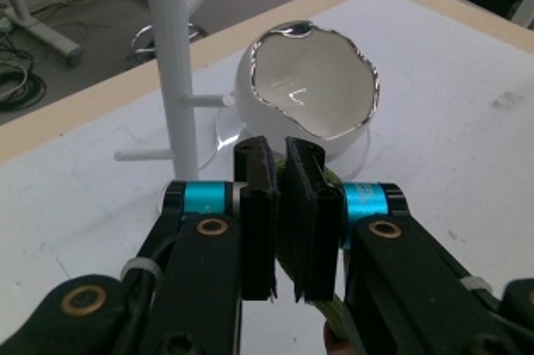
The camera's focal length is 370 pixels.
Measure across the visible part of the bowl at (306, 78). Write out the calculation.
Actual size ≈ 13.4 cm
Opposite edges: (235, 85), (378, 90)
Size in pixels = √((378 − 235)² + (90 − 85)²) = 143 px
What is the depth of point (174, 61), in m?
0.216
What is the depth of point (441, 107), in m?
0.453
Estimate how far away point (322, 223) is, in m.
0.077
